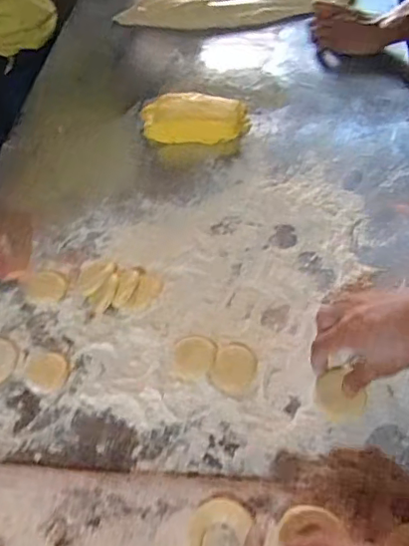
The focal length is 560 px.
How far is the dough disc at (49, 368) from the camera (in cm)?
60.6
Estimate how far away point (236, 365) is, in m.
0.59
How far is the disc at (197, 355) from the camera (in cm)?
60.0
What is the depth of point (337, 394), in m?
0.56
